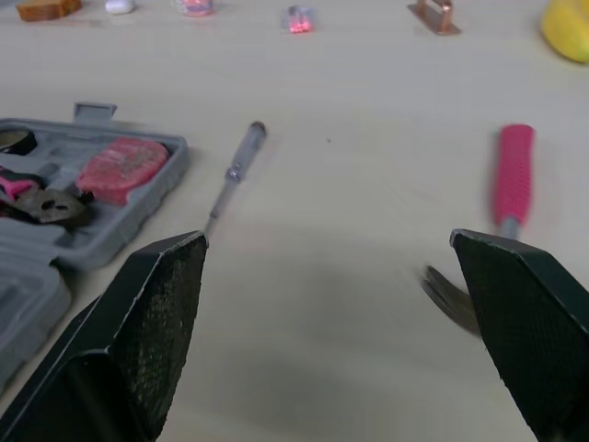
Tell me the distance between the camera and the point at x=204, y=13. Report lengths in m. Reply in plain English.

The point at x=204, y=13 lies at roughly 0.552 m from the camera.

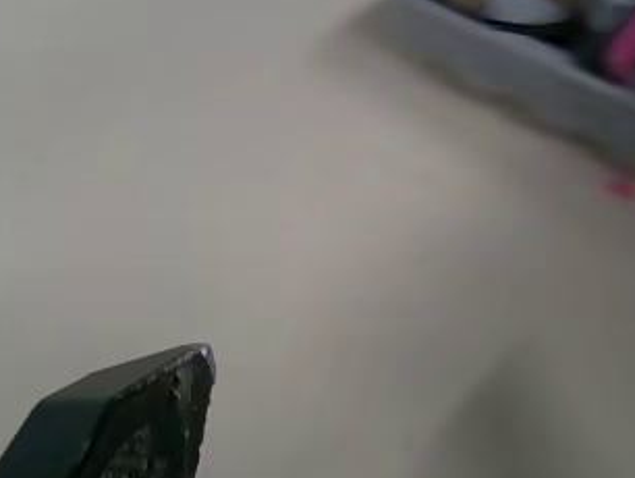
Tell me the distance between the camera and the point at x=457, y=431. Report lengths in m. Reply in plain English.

The point at x=457, y=431 lies at roughly 0.138 m from the camera.

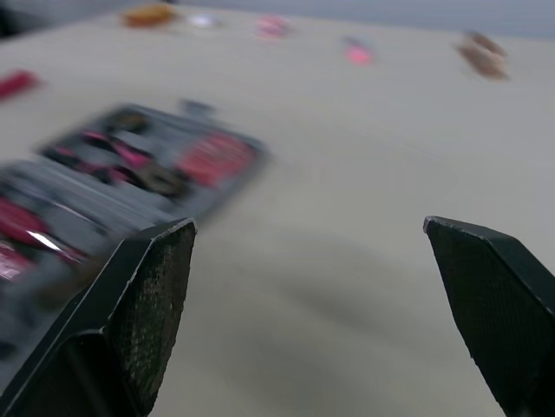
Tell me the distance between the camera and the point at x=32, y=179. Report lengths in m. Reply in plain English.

The point at x=32, y=179 lies at roughly 0.280 m from the camera.

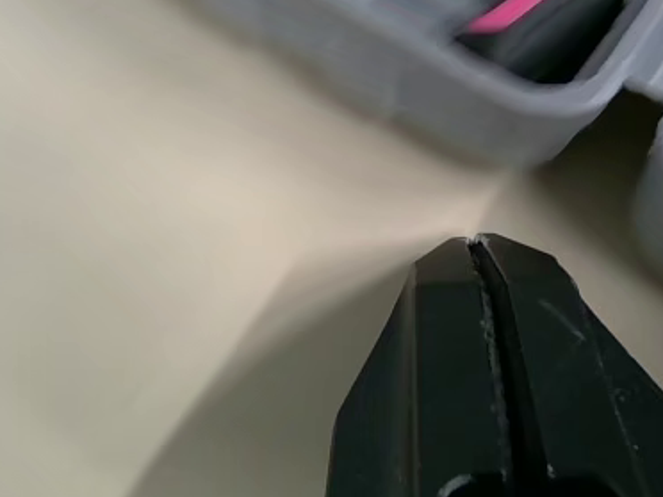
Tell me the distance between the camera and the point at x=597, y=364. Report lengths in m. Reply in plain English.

The point at x=597, y=364 lies at roughly 0.064 m from the camera.

